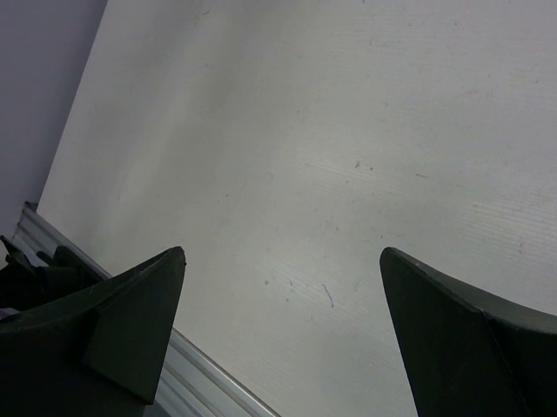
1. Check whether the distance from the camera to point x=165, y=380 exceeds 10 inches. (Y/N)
Y
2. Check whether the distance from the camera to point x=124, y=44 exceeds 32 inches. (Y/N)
N
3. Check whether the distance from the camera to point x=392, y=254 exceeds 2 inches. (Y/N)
Y
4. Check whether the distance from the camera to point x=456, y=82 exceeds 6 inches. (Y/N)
Y
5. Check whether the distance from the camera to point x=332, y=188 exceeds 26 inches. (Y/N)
N
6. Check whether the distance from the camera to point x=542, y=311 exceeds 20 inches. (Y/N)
N
